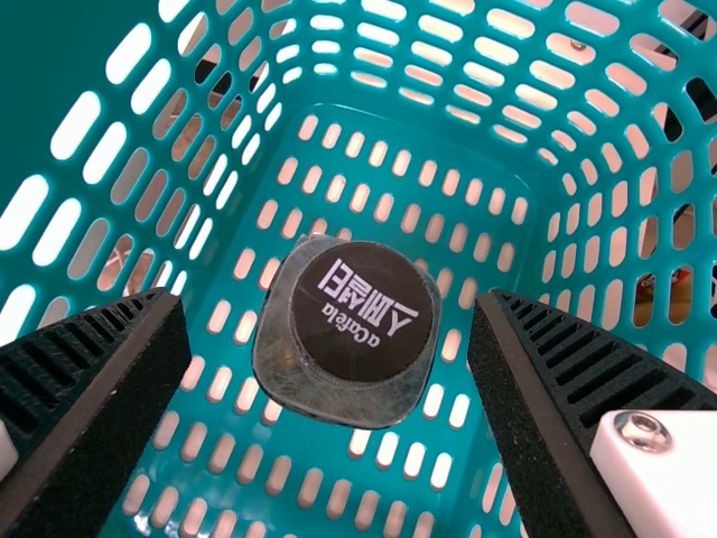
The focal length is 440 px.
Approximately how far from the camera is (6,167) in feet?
0.418

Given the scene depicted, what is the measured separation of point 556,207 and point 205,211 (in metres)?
0.223

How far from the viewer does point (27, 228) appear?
142mm

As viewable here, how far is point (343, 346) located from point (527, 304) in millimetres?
48

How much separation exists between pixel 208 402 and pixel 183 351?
166 millimetres

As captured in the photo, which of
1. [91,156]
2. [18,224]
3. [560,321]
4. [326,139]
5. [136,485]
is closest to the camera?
[560,321]

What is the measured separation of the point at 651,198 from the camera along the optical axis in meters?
0.214

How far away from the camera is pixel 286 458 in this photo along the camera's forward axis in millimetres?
260

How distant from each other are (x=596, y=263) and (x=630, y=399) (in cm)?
17.2

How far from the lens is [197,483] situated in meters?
0.253

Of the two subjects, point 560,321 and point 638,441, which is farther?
point 560,321

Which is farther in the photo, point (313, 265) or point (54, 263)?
point (54, 263)

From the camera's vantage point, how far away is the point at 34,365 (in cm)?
8.2

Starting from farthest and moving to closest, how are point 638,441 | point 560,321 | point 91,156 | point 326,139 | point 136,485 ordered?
point 326,139 → point 136,485 → point 91,156 → point 560,321 → point 638,441

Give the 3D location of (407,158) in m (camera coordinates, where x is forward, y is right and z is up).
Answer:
(0.316, 0.035, 0.075)

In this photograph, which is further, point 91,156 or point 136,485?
point 136,485

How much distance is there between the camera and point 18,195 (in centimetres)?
13.7

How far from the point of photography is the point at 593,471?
65 millimetres

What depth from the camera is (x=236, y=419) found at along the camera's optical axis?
0.862 ft

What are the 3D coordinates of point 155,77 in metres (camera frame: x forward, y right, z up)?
(0.181, -0.085, 0.077)

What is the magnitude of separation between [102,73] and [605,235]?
0.792 ft

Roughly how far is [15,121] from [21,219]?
0.103ft

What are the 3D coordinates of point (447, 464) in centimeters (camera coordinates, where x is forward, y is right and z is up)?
(26.8, 5.5, -12.5)
